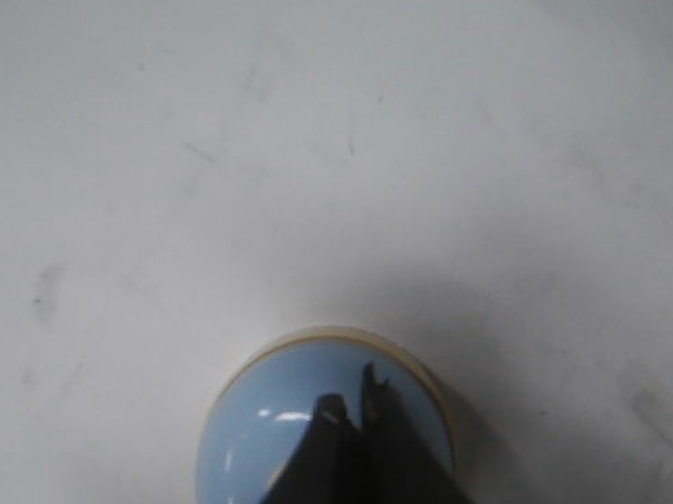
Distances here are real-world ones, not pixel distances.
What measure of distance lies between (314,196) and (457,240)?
0.127ft

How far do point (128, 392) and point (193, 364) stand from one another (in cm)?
1.9

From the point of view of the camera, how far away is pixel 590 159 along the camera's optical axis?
0.565 ft

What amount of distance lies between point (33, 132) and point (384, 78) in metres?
0.094

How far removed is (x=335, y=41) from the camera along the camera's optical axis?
0.177 m

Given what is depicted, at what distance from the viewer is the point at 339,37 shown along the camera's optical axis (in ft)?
0.582

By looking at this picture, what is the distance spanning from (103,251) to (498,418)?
0.111 metres

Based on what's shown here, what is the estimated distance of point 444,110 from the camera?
0.175m

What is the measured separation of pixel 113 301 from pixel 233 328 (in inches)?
1.28

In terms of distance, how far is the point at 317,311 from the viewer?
175 mm

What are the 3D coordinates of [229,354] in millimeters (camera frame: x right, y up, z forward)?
(-28, -27, 176)

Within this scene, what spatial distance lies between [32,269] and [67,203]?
0.77 inches

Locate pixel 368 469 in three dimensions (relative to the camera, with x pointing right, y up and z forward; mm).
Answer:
(5, -31, 96)

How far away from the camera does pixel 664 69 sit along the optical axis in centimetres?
17.2

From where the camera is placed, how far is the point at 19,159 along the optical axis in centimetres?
18.2

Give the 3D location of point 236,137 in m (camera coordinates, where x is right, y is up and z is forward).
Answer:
(-0.026, 0.030, 0.178)

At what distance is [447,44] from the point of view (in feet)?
0.576

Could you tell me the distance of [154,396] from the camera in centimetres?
17.7
